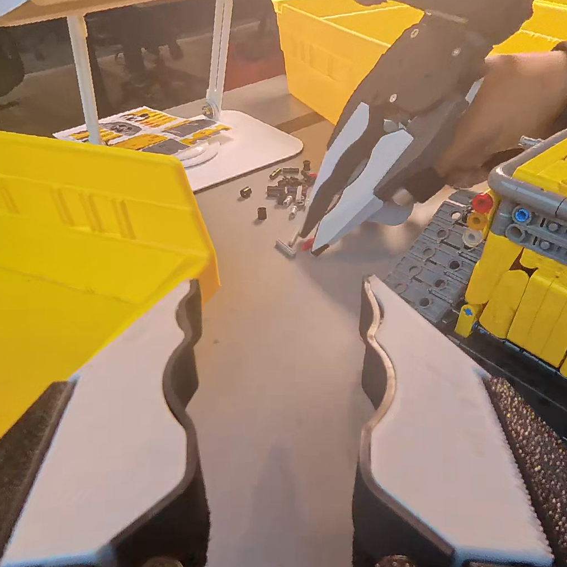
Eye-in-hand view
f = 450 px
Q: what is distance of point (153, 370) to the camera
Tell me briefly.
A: I'd estimate 9.4 cm.
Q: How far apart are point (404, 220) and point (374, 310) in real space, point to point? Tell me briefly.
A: Roughly 24.1 cm.
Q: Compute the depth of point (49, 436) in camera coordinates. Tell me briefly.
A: I'd say 7.8 cm.
